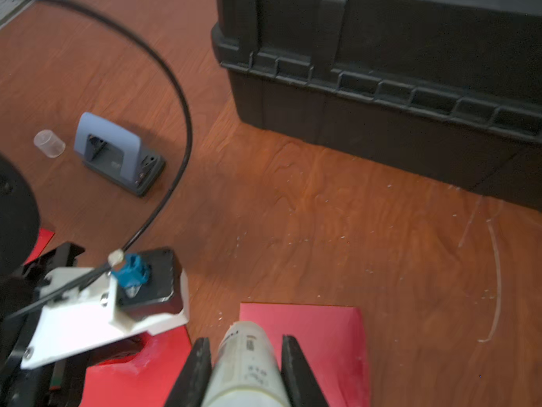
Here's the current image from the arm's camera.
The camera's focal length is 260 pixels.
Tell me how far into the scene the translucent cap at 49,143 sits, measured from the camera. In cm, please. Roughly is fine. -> ~32cm.
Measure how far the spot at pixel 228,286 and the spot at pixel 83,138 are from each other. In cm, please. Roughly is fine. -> ~24cm.
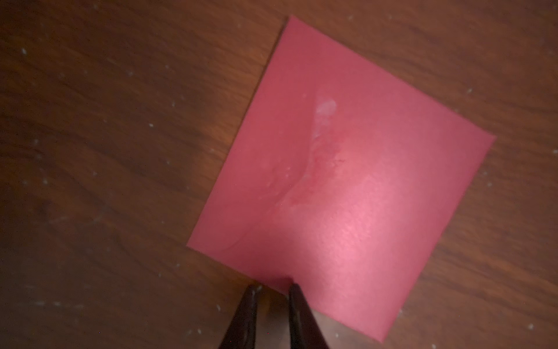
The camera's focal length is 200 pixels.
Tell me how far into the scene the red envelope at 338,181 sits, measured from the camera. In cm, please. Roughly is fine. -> ~10cm.
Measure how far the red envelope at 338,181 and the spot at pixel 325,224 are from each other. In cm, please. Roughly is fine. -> ~2cm.
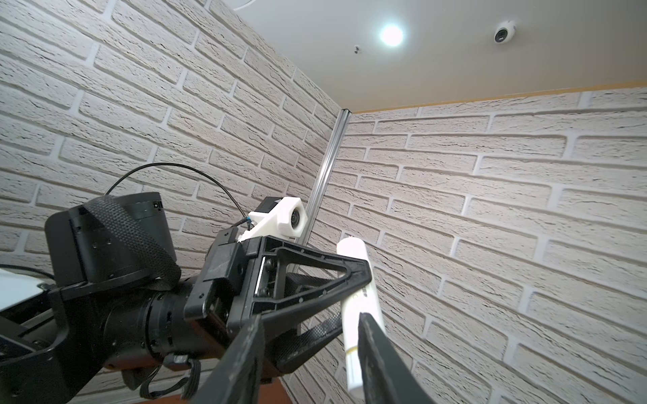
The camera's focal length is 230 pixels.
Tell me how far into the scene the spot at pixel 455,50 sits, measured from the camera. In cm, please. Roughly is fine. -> ~49cm.
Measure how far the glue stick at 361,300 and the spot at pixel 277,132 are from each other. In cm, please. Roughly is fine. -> ~70cm.
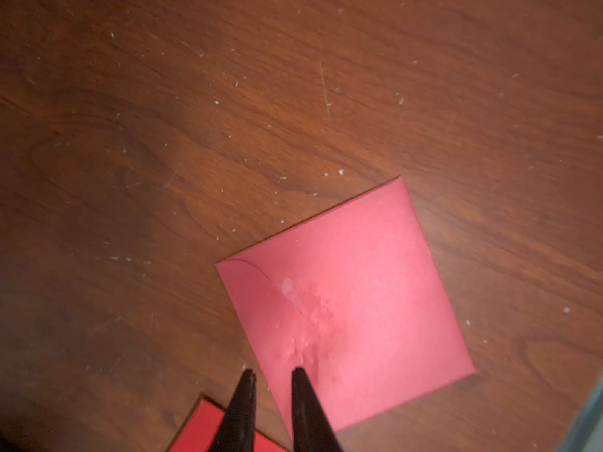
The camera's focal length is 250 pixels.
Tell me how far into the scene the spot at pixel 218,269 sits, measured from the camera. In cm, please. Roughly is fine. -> ~14cm.
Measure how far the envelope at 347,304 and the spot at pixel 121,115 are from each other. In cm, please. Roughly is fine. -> ~16cm.
